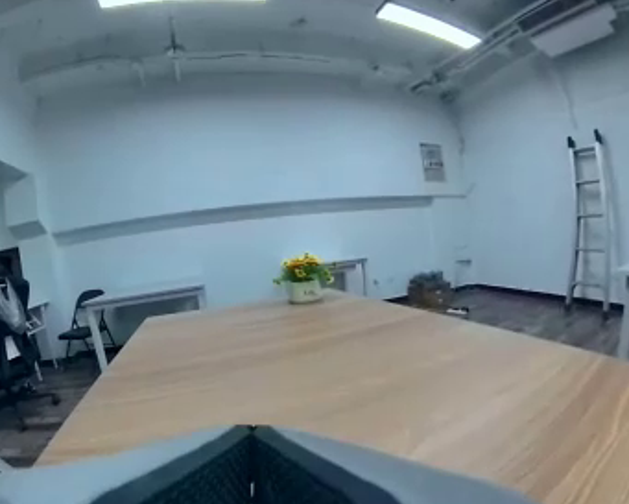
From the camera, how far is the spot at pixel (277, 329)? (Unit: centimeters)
about 68.1 cm

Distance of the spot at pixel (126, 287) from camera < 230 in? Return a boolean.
true

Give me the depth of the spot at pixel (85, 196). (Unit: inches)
about 89.0 in

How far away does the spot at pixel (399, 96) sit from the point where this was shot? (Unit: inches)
about 148.4 in

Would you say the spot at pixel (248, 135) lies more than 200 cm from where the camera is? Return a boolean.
true

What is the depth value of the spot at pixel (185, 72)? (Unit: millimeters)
about 2640 mm

